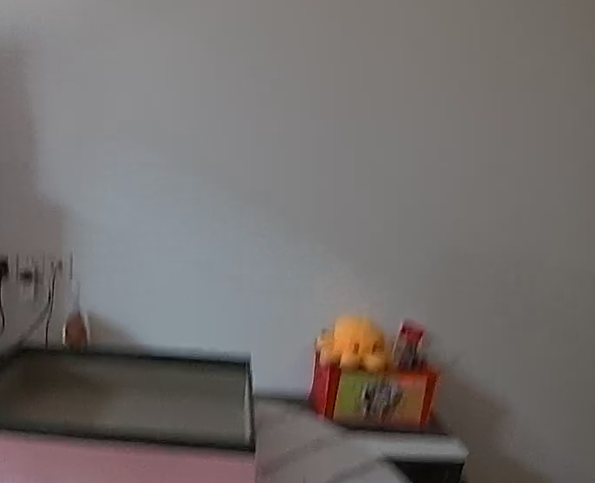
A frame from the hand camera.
Give the depth of the spot at pixel x=162, y=60 relative to the camera. Tell me briefly.
=> 1.47 m.
Give the depth of the spot at pixel x=510, y=271 relative to the camera. Tell me briefly.
=> 1.65 m.
Give the depth of the spot at pixel x=129, y=193 relative to the camera. Tell me briefly.
=> 1.47 m.
Give the depth of the spot at pixel x=170, y=191 relative to the camera. Tell me briefly.
=> 1.48 m.
Give the depth of the spot at pixel x=487, y=184 relative to the camera. Tell me briefly.
=> 1.63 m.
Give the depth of the spot at pixel x=109, y=77 relative to the camera. Tell me briefly.
=> 1.45 m.
Does the spot at pixel x=329, y=173 sit beyond the 3 m mark from the camera?
=> No.
